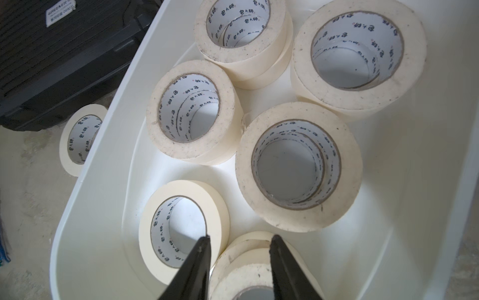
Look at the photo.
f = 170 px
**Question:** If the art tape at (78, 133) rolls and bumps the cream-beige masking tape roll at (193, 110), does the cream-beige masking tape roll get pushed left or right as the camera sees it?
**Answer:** Right.

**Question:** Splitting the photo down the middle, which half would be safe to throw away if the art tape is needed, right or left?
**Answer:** Right.

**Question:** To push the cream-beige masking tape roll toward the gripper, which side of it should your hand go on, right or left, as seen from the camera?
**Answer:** Left.

